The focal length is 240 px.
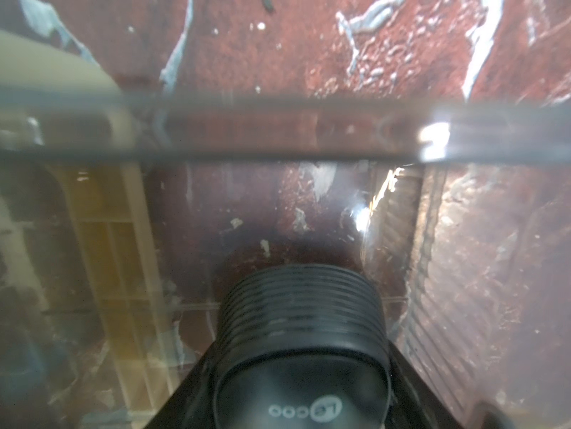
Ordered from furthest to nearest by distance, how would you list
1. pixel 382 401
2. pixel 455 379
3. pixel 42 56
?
pixel 455 379
pixel 42 56
pixel 382 401

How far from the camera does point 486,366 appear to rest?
0.353ft

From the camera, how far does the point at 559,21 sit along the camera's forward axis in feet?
0.22

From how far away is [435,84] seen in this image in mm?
75

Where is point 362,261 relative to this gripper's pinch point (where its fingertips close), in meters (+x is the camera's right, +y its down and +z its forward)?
(0.025, -0.032, 0.002)

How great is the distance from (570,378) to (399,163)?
5.19 inches

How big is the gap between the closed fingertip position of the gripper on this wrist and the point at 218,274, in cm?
4.5

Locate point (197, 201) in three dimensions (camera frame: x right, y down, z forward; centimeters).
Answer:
(-3.4, -0.5, 9.7)

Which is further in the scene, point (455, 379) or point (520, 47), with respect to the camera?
point (455, 379)

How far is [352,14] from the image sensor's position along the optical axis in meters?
0.07

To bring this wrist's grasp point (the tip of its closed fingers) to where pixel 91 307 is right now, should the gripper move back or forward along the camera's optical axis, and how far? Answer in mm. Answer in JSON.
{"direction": "forward", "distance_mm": 24}

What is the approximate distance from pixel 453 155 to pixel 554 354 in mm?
104

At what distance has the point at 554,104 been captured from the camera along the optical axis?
7.3 centimetres

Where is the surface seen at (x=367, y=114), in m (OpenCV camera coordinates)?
(0.028, -0.032, 0.080)

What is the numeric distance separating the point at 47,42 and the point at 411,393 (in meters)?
0.15

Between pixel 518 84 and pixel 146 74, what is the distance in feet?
0.41

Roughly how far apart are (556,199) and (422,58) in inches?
2.77

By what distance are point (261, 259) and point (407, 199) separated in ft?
0.20

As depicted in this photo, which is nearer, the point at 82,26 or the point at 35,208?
the point at 82,26

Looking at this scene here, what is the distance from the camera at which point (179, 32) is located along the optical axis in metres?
0.08

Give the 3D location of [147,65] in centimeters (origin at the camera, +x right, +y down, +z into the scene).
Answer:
(-4.6, -4.7, 8.4)

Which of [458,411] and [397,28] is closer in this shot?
[397,28]

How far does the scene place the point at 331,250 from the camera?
97 millimetres

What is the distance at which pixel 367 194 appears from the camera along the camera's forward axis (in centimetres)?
8.9

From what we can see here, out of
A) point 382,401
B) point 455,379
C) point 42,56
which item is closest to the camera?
point 382,401

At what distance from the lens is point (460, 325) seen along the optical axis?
10.2 centimetres

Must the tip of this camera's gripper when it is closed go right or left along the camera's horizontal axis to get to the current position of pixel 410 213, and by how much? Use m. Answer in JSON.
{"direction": "right", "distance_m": 0.042}
